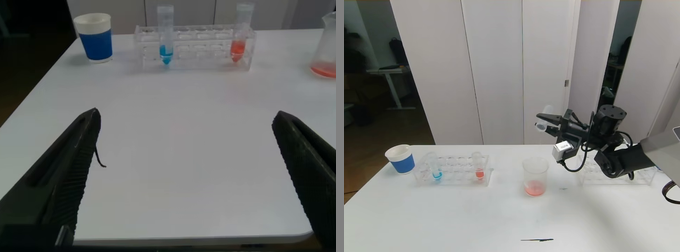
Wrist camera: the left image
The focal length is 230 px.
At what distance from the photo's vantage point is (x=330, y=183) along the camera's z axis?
0.236 ft

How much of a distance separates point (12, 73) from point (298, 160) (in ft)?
8.721

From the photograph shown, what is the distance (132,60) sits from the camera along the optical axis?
0.523 meters

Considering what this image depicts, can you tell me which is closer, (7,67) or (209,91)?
(209,91)

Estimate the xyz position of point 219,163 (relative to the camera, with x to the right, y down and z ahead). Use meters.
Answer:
(0.066, 0.047, 0.288)

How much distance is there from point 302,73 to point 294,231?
35.6 centimetres

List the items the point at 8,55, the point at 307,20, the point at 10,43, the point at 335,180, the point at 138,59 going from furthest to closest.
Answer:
1. the point at 10,43
2. the point at 8,55
3. the point at 307,20
4. the point at 138,59
5. the point at 335,180

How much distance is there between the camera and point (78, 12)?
115.1 cm

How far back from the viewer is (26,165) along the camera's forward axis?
0.293 metres

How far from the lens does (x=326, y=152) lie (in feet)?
0.273

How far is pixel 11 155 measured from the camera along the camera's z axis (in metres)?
0.308

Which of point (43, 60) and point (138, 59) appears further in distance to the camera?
point (43, 60)

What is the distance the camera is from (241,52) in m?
0.457

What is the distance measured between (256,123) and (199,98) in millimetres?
104

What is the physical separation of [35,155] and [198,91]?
0.283 m

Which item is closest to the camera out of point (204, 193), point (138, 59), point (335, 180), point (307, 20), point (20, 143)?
point (335, 180)

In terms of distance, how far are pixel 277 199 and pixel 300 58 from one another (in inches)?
15.72

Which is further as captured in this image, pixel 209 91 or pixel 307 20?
pixel 307 20

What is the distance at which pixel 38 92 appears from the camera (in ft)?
1.404

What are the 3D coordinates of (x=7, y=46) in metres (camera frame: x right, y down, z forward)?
(-1.943, -0.961, 2.686)

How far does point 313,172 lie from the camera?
0.081 meters

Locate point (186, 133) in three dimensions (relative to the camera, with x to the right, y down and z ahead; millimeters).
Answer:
(27, 11, 333)

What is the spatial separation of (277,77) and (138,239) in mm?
398
